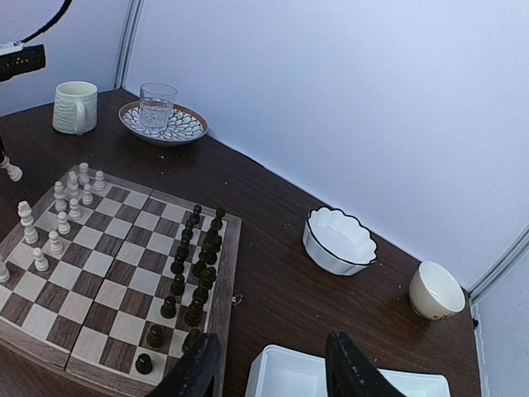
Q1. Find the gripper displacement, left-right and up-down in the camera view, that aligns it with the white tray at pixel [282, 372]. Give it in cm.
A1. Right: 1.3 centimeters / down: 20.0 centimeters

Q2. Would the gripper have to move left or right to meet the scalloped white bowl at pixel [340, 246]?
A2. Right

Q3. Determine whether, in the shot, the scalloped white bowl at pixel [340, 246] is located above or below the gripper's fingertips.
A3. Above

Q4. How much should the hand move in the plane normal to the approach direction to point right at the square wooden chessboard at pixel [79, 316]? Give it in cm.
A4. Left: 18.4 centimeters / down: 10.4 centimeters

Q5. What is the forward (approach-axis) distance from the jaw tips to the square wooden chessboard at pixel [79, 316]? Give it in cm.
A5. 8.4 centimeters

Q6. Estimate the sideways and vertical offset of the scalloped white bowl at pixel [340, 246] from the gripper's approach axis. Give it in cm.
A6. Right: 13.0 centimeters / down: 19.5 centimeters

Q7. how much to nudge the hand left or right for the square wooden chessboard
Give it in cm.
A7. Left: 18.4 centimeters

